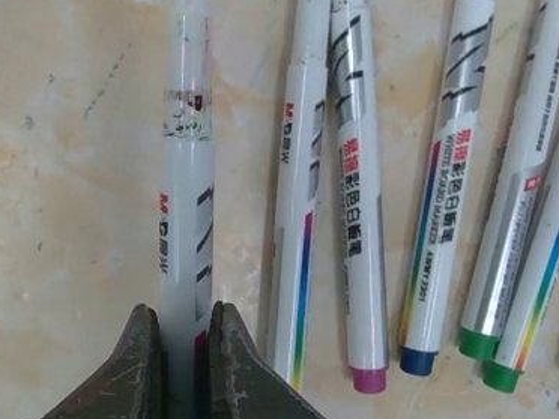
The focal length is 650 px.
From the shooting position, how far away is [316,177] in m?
0.165

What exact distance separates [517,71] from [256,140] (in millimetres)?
75

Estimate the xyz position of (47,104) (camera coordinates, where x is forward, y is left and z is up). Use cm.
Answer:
(15.3, 5.6, 2.5)

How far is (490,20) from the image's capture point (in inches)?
6.80

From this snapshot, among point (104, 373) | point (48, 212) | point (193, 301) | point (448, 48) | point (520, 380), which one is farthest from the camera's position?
point (520, 380)

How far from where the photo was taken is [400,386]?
188mm

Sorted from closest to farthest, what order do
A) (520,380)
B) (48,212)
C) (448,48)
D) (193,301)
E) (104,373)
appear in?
(104,373)
(193,301)
(48,212)
(448,48)
(520,380)

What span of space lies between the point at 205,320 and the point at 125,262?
0.134ft

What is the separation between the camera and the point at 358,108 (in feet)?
0.541

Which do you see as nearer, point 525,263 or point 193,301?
point 193,301

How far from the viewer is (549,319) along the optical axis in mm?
198

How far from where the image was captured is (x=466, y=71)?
172 mm

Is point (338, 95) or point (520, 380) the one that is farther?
point (520, 380)

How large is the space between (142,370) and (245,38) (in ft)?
0.313

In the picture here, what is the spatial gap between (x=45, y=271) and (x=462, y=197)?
0.357ft

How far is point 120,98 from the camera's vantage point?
0.157 metres

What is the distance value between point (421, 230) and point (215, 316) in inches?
2.78

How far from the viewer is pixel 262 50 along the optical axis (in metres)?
0.166

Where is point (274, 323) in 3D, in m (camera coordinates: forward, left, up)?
(0.168, 0.002, -0.030)

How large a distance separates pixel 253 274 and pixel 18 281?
0.197ft

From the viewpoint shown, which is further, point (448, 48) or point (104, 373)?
point (448, 48)

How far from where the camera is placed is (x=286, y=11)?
166mm

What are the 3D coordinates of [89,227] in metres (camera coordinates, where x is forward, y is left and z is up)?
(0.159, 0.048, -0.005)
